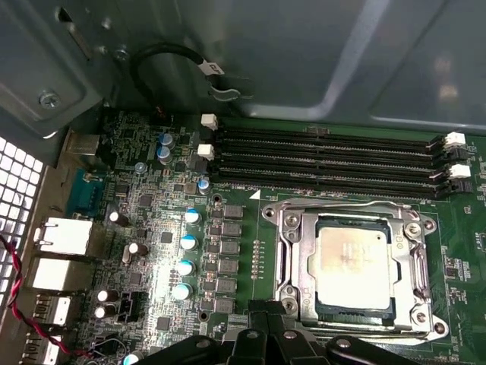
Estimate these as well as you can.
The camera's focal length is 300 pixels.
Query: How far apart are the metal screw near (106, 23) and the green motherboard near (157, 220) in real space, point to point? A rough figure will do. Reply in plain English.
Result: Roughly 10 cm.
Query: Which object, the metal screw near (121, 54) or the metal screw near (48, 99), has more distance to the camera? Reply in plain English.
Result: I think the metal screw near (121, 54).
